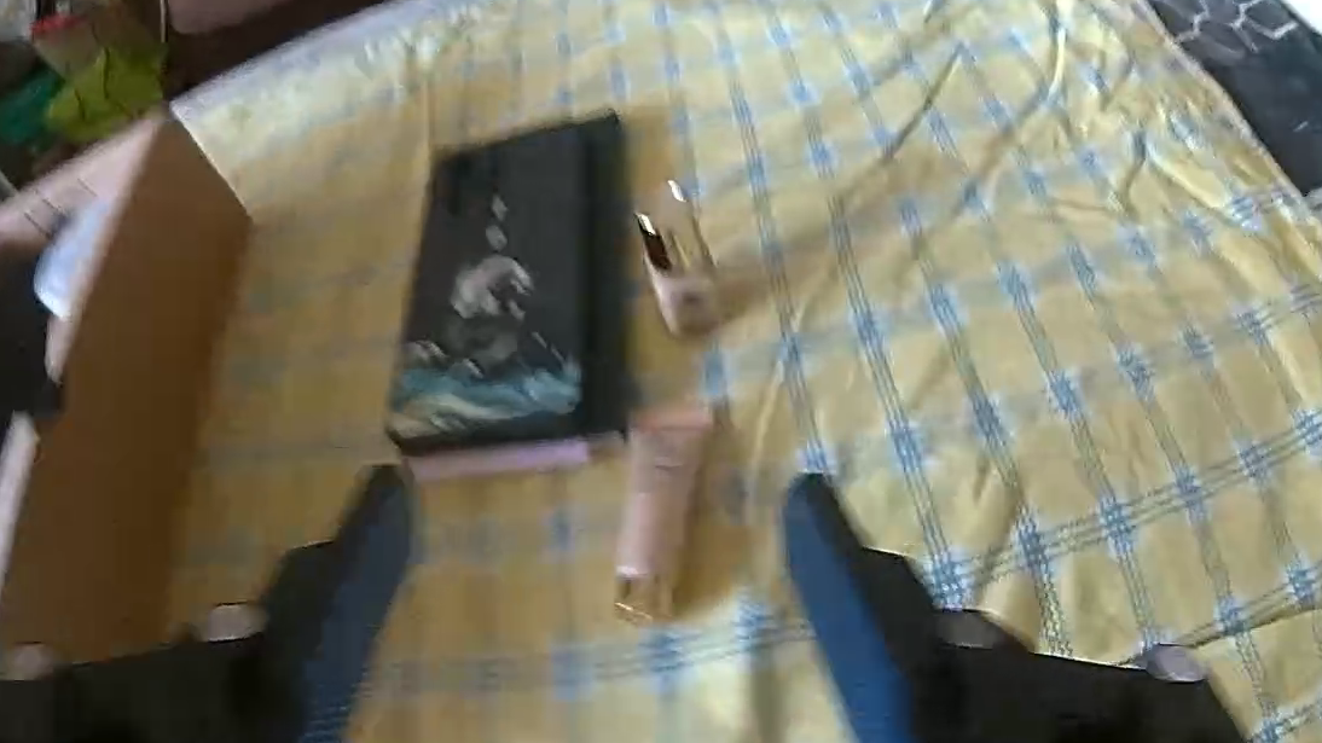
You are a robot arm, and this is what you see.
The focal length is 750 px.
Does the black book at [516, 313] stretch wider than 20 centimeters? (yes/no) no
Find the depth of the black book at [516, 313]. 27.1 centimeters
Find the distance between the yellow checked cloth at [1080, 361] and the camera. 20.7 centimeters
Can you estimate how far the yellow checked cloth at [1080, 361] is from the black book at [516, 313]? 20.0 centimeters
